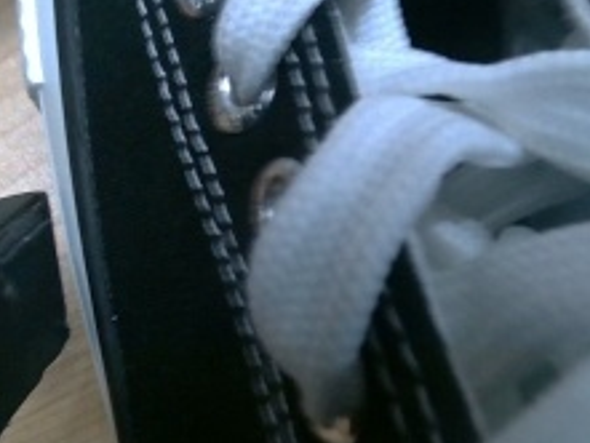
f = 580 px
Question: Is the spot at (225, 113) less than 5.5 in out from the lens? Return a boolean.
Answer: true

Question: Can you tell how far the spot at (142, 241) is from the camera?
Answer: 67 mm

